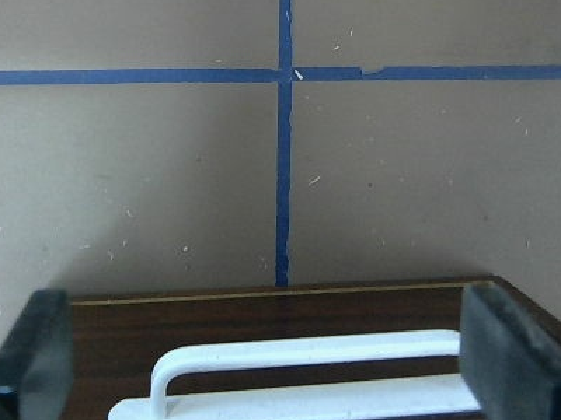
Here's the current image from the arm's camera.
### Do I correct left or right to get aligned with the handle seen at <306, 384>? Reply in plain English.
The side of the gripper that the handle seen at <306, 384> is on is the right.

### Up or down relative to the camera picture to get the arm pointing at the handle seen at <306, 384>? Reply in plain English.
Judging by the wrist camera, the tool tip reaches alignment with the handle seen at <306, 384> by moving down.

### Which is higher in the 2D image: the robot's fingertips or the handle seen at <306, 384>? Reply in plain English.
The robot's fingertips are higher in the 2D image.

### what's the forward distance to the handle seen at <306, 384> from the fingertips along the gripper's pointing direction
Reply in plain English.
Depth-wise, along the approach, the handle seen at <306, 384> lies in front of the fingers by 18.4 cm.

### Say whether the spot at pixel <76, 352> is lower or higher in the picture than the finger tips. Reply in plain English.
In the picture, the spot at pixel <76, 352> appears lower than the finger tips.

